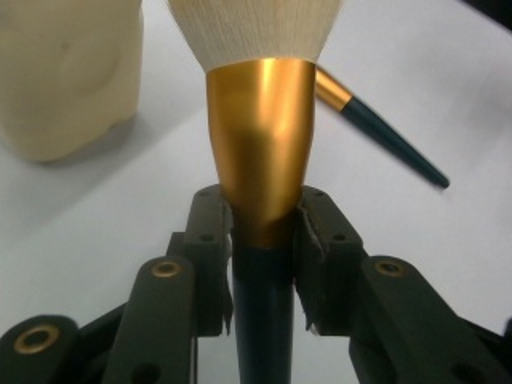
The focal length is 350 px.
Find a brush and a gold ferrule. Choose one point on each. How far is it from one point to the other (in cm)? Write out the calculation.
Brush: at (255, 39), depth ≈ 6.6 cm
Gold ferrule: at (260, 90), depth ≈ 6.9 cm
Offset across the image ≈ 0.9 cm
Depth offset = 6.9 − 6.6 = 0.3 cm
Distance = √(offset across the image² + depth offset²) = √(0.9² + 0.3²) = 0.9 cm
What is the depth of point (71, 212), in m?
0.188
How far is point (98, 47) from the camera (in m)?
0.155
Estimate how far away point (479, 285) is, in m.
0.231
